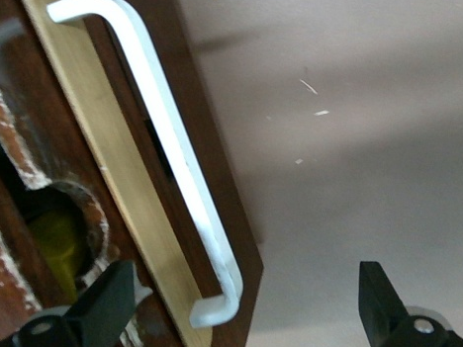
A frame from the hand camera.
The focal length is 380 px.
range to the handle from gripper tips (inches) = 2
